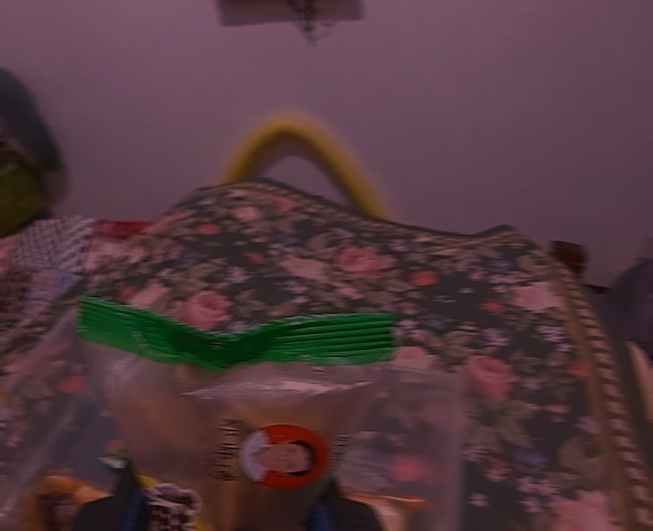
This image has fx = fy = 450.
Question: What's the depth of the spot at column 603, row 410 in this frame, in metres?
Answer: 0.31 metres, roughly.

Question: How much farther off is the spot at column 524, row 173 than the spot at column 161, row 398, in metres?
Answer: I'd say 1.22 metres.

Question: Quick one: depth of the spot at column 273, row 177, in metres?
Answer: Roughly 1.44 metres from the viewpoint.

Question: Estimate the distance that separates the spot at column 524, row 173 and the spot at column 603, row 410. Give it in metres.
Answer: ~1.14 metres

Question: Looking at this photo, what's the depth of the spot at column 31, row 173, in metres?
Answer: It's roughly 1.43 metres from the lens.

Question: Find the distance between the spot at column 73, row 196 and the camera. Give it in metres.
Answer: Maybe 1.56 metres.

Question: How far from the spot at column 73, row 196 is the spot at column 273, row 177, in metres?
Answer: Somewhere around 0.81 metres.

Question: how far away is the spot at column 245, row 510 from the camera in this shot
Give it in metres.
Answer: It's roughly 0.08 metres from the lens.

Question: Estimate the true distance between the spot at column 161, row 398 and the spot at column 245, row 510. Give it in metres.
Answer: It comes to 0.03 metres.

